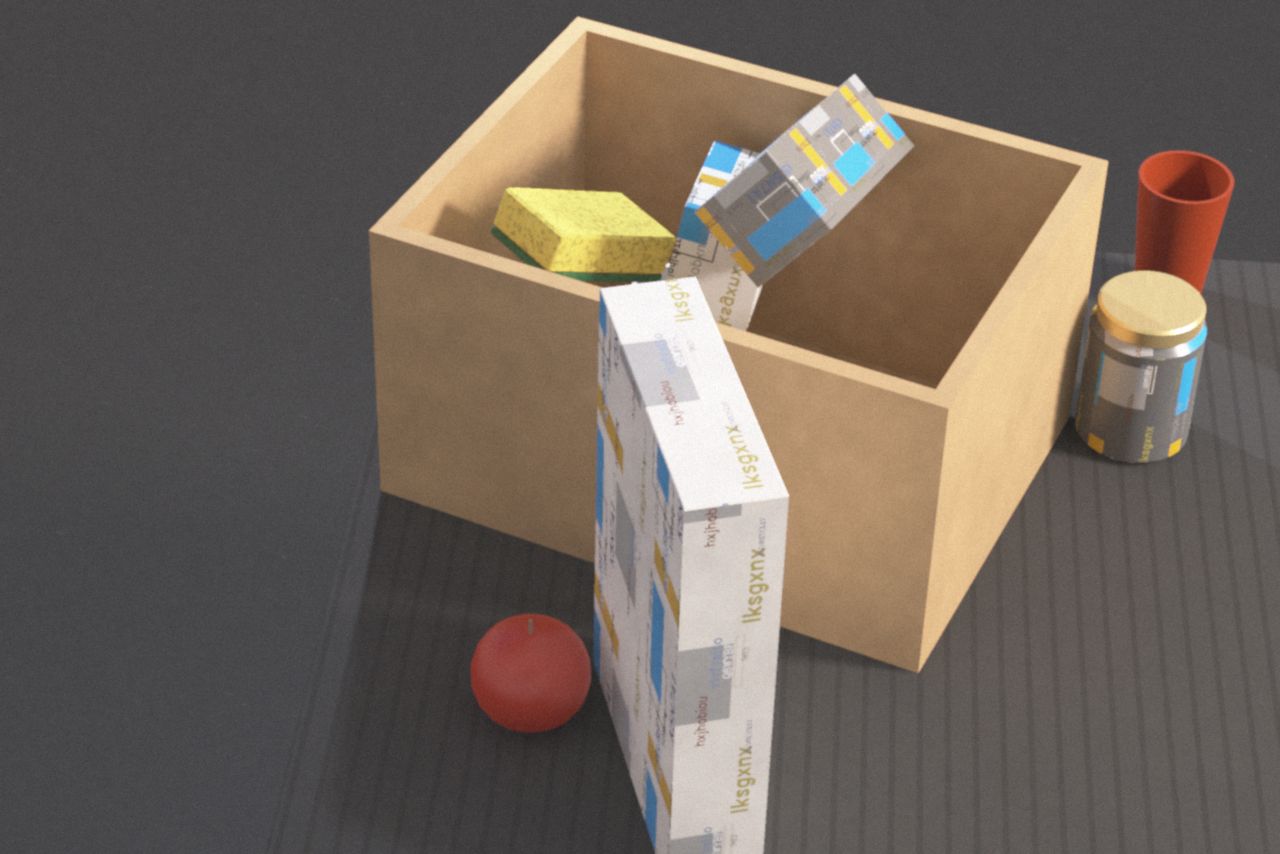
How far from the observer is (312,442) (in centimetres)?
302.1

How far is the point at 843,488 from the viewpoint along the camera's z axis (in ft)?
5.910

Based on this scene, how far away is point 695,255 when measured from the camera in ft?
6.332

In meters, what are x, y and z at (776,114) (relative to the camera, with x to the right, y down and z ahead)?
(0.096, -0.220, 2.022)

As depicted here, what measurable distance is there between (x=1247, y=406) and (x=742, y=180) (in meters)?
0.479

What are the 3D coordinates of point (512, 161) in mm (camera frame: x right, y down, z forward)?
(-89, -185, 2002)

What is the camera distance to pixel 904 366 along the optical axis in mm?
2101

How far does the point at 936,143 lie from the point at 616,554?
16.65 inches

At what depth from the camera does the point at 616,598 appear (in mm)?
1755

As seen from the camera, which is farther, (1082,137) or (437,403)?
(1082,137)

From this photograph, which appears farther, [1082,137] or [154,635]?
[1082,137]

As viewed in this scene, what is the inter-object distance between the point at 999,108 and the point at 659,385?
2.028m

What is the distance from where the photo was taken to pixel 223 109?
351.2 centimetres

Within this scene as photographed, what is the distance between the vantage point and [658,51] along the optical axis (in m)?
2.036

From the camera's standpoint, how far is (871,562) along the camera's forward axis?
1.827m

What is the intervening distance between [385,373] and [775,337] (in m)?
0.344

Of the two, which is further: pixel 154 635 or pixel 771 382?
pixel 154 635

